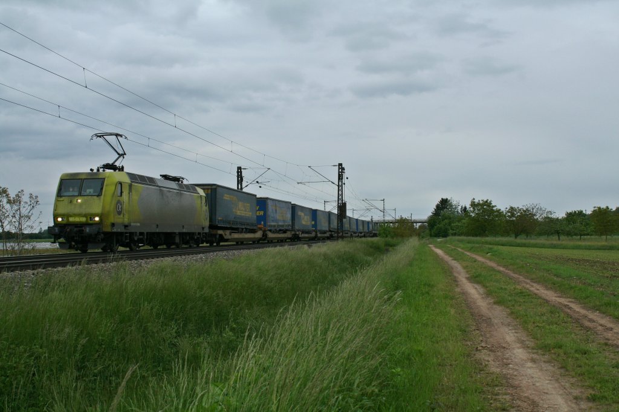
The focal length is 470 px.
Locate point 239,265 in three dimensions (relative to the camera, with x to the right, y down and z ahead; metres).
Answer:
(-2.15, 1.82, 14.22)

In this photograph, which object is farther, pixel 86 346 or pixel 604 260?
pixel 604 260

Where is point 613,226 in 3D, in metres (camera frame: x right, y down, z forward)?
(39.39, 2.63, 60.38)

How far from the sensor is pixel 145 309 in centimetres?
843

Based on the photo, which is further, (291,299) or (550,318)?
(291,299)

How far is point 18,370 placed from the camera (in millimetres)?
5539

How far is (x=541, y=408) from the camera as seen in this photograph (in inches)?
191

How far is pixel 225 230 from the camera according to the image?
3109cm

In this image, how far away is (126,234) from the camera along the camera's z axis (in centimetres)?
1970

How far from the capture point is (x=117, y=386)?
6516 millimetres

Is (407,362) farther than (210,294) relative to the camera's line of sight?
No

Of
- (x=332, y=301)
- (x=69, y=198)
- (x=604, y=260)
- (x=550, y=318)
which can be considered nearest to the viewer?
(x=332, y=301)

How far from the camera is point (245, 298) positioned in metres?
12.1

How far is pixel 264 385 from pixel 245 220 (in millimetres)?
30774

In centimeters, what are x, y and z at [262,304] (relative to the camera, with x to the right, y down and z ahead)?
(-128, 265, 1256)

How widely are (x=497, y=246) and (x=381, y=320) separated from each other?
52855 mm

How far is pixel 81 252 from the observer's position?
19.2 m

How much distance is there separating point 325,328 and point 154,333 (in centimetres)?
379

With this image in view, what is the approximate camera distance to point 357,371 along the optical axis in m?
4.89

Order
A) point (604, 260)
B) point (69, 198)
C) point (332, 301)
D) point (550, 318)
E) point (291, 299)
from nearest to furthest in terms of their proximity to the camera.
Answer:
point (332, 301), point (550, 318), point (291, 299), point (69, 198), point (604, 260)

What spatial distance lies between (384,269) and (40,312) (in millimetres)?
13677

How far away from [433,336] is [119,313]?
5447 mm

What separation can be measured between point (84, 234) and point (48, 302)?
1164 cm
